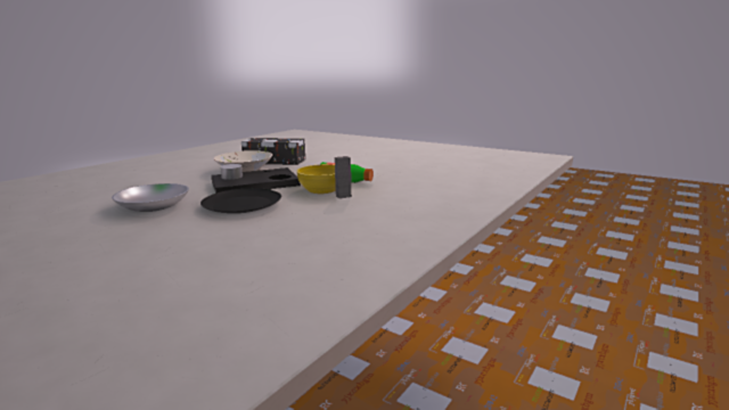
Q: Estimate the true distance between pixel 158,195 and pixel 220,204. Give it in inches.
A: 5.9
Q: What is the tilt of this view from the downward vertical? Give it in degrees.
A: 72
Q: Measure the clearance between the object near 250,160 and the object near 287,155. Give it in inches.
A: 0.7
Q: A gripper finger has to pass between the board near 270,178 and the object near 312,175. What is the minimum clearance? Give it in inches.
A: 0.7
